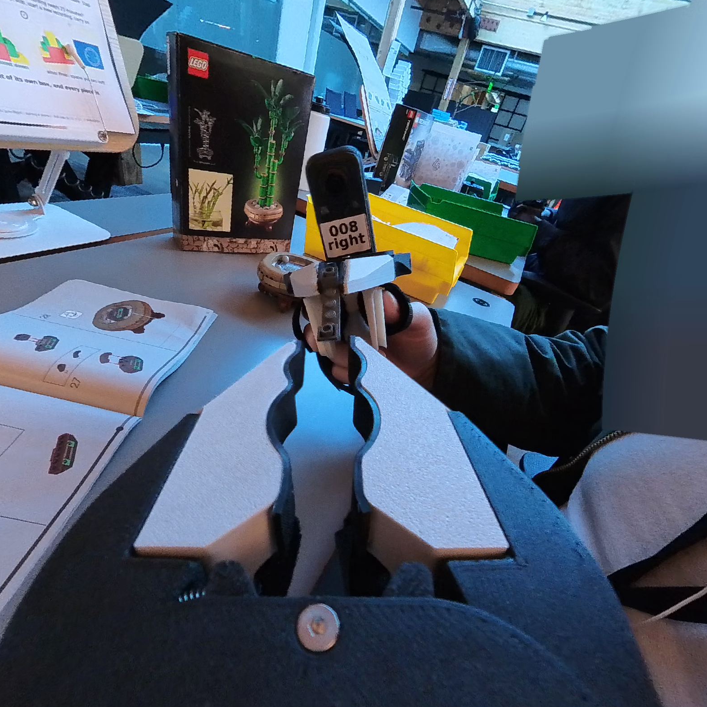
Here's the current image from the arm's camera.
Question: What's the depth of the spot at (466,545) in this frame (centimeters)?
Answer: 6.4 centimeters, roughly.

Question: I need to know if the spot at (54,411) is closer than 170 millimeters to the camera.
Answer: No.

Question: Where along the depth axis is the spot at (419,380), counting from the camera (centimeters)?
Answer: The spot at (419,380) sits about 32.8 centimeters away.

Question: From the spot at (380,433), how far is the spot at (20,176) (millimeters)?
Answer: About 2382 millimeters apart.

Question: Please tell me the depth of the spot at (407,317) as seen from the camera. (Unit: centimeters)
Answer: I'd estimate 24.5 centimeters.

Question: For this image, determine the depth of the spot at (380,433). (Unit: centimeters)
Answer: Its depth is about 8.8 centimeters.

